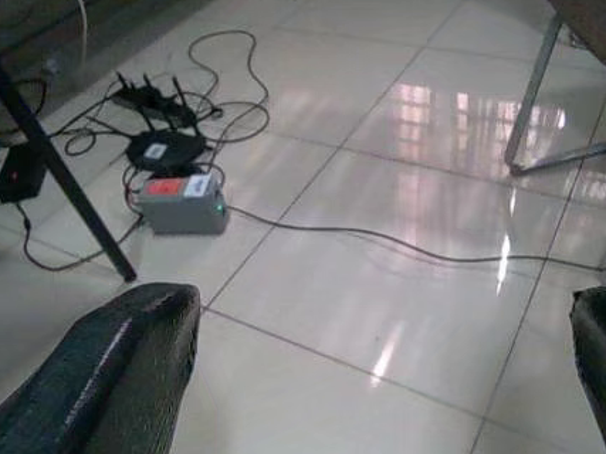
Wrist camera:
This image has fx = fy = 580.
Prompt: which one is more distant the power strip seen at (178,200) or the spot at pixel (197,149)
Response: The spot at pixel (197,149).

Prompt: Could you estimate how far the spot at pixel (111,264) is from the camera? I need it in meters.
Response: 1.192m.

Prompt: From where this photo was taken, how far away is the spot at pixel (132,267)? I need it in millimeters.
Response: 1151mm.

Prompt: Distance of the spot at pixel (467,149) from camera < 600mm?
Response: No.

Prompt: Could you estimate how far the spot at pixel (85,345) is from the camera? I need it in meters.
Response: 0.075m.

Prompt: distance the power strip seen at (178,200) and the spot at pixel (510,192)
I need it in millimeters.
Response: 661mm.

